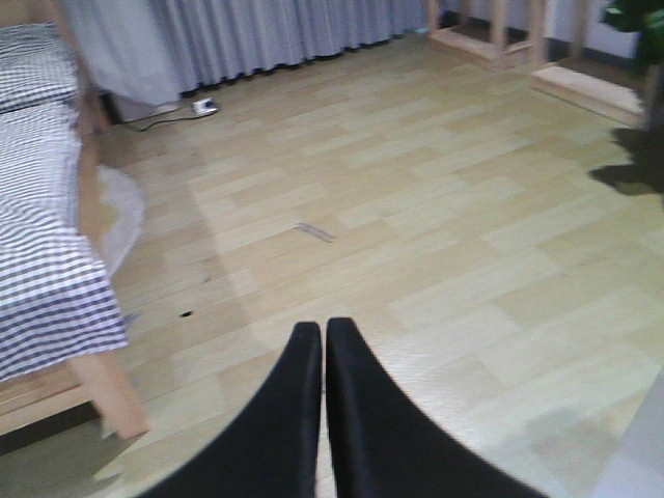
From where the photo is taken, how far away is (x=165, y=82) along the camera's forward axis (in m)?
2.863

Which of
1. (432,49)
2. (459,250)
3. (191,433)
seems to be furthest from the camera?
(432,49)

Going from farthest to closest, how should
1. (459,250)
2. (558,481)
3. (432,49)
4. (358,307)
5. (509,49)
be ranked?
(432,49), (509,49), (459,250), (358,307), (558,481)

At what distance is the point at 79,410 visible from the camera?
1247mm

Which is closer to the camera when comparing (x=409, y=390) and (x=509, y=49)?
(x=409, y=390)

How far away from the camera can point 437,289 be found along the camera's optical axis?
1.471 metres

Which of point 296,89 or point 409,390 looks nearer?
point 409,390

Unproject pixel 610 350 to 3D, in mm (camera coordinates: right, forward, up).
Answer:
(678, 1226, -290)

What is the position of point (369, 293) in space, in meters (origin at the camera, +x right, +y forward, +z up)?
(0.140, 1.497, -0.193)

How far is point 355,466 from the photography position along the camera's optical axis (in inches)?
2.62

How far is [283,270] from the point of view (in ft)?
5.377

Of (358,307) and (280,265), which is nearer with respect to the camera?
(358,307)

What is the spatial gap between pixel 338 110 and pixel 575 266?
1500mm

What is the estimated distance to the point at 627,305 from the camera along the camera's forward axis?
133.1cm

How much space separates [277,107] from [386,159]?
2.963ft

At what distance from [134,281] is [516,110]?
1778mm

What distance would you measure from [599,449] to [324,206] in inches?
45.47

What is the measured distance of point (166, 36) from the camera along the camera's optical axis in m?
2.894

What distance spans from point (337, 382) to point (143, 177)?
237.5cm

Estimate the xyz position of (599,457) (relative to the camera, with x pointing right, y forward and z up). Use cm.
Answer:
(54.4, 102.3, -45.2)

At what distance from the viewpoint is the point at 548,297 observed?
139.3 cm

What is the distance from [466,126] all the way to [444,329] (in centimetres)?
122.4

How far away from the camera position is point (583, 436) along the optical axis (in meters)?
1.063
